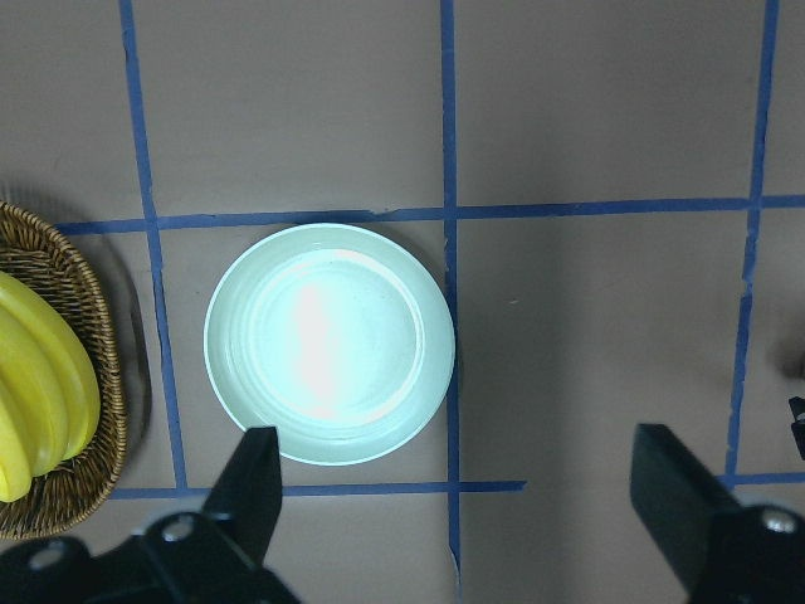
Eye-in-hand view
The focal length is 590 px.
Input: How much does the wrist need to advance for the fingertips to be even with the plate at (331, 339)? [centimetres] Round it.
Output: Roughly 32 centimetres
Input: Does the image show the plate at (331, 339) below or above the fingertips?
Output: Above
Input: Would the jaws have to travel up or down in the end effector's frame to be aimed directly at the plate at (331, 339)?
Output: Down
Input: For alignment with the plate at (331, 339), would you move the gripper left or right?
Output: Left
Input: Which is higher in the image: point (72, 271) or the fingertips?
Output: Point (72, 271)
